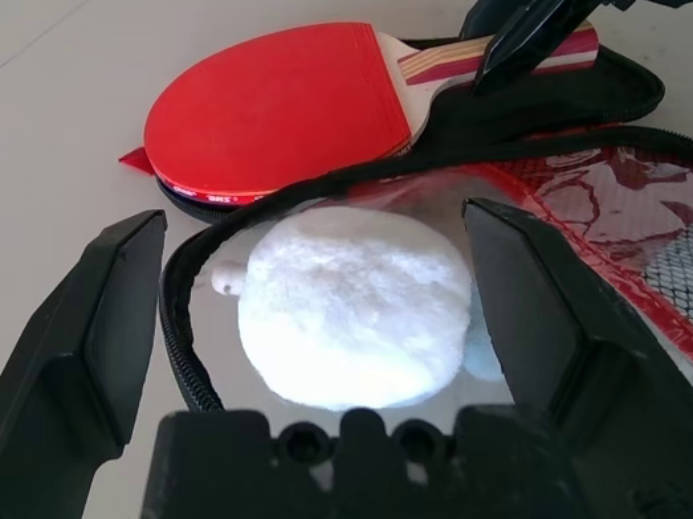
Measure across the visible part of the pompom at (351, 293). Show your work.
Actual size: about 7.6 cm
Endpoints: (327, 206), (384, 408)
Size in the image = sqrt((384 - 327)^2 + (408 - 206)^2) = 210 px
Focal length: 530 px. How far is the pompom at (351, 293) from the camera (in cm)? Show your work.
Depth = focal length * actual size / size in the image = 530 * 7.6 / 210 = 19.2 cm
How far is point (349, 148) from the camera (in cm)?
27.0
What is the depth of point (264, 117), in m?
0.302
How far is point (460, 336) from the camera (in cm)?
18.5
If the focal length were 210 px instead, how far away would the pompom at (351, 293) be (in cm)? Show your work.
Depth = focal length * actual size / size in the image = 210 * 7.6 / 210 = 7.6 cm
